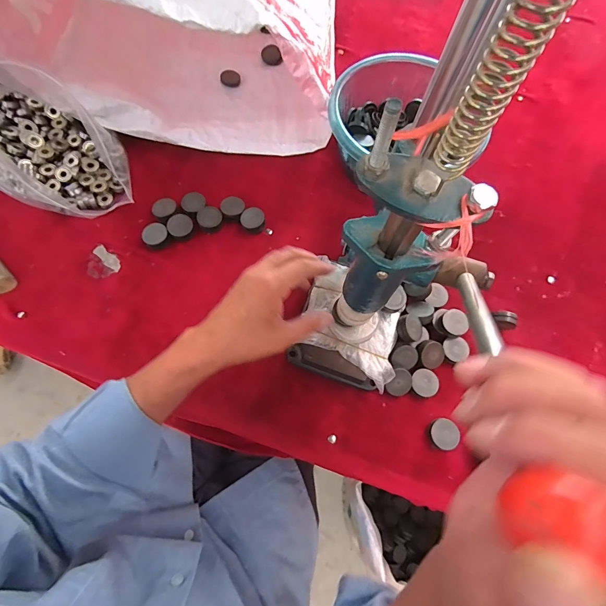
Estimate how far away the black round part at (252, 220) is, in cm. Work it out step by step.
Opposite edges: (252, 206), (252, 233)
True span ≈ 3.7 cm
Span in the image = 233 − 206 = 27 px
Focal length ≈ 340 px
Depth = focal length × true span ÷ span in the image = 340 × 3.7 ÷ 27 = 46.6 cm
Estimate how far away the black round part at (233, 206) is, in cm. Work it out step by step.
Opposite edges: (219, 207), (245, 207)
True span ≈ 3.7 cm
Span in the image = 245 − 219 = 26 px
Depth = focal length × true span ÷ span in the image = 340 × 3.7 ÷ 26 = 48.4 cm
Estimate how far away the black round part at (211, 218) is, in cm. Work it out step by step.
Opposite edges: (196, 218), (222, 218)
True span ≈ 3.7 cm
Span in the image = 222 − 196 = 26 px
Depth = focal length × true span ÷ span in the image = 340 × 3.7 ÷ 26 = 48.4 cm
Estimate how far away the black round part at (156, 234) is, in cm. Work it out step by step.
Opposite edges: (140, 235), (168, 235)
True span ≈ 3.7 cm
Span in the image = 168 − 140 = 28 px
Depth = focal length × true span ÷ span in the image = 340 × 3.7 ÷ 28 = 44.9 cm
